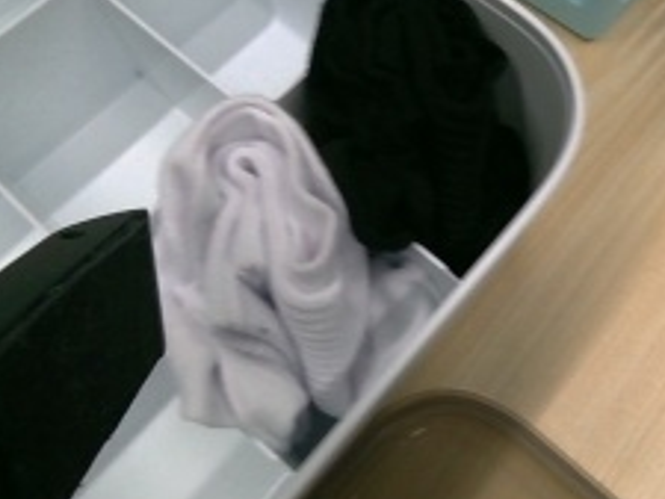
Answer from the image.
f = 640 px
> Camera distance of the black rolled sock at pixel (421,104)? Roughly is fine.
16 centimeters.
> Camera distance of pixel (613,160)? Roughly is fine.
23 centimeters.
> Camera distance of the white rolled sock at pixel (252,276)? Roughly is fine.
16 centimeters.
